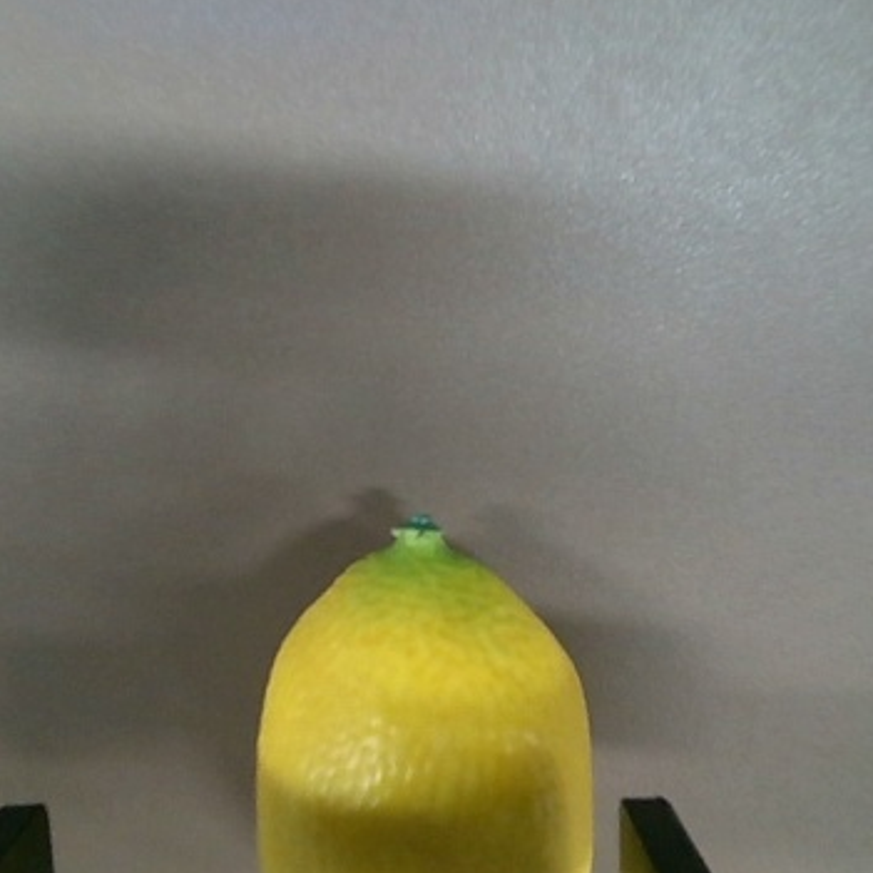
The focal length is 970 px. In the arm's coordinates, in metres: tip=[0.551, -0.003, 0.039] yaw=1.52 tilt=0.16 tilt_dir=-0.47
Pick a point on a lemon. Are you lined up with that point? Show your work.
Lemon: at (421, 787)
Where the gripper would land: (337, 812)
Error right in the picture ≈ 0.015 m
Error up in the picture ≈ 0.016 m
Picture right, in the arm's axes = (cos(yaw), sin(yaw)) = (cos(1.52), sin(1.52)) = (0.051, 0.999)
Picture up, in the arm's axes = (-sin(yaw), cos(yaw)) = (-0.999, 0.051)
Move = error right * picture right + error up * picture up = 0.015 * (0.051, 0.999) + 0.016 * (-0.999, 0.051) = (-0.015, 0.016) m
Target = tip + move = (0.551, -0.003) + (-0.015, 0.016) = (0.536, 0.013) m
Length of the move = sqrt((-0.015)^2 + 0.016^2) = 0.022 m
Lined up (within 0.02 m)? 0.022 >= 0.02, so no
